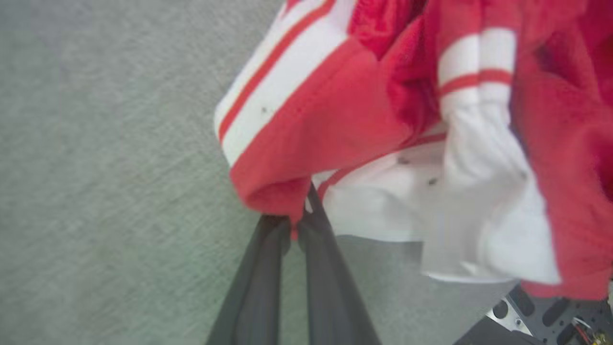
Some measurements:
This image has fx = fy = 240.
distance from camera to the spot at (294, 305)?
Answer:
4.3 inches
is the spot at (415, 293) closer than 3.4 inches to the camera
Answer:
no
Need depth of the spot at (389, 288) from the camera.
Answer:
4.6 inches
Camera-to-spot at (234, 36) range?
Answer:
4.2 inches
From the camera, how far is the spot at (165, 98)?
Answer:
4.1 inches
